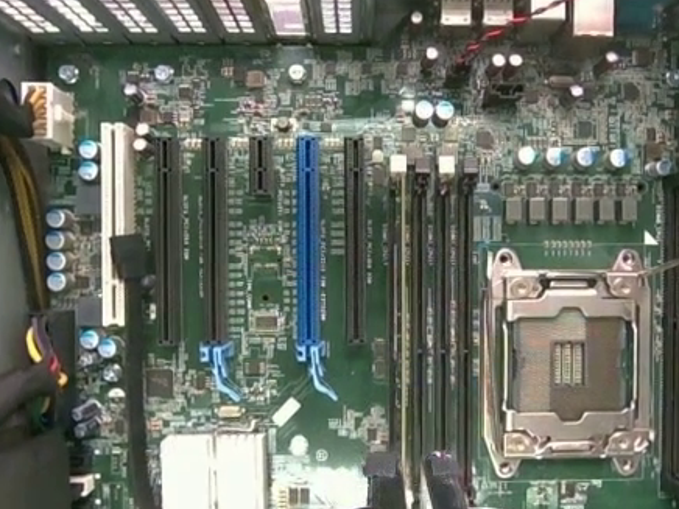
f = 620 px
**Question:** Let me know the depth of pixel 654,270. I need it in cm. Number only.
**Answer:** 25

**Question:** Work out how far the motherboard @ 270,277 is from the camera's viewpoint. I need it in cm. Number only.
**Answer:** 27

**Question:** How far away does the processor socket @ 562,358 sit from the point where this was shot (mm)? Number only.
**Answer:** 268

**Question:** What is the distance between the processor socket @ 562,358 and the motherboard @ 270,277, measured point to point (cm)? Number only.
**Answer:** 14

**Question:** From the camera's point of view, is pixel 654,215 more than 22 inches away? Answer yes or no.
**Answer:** no

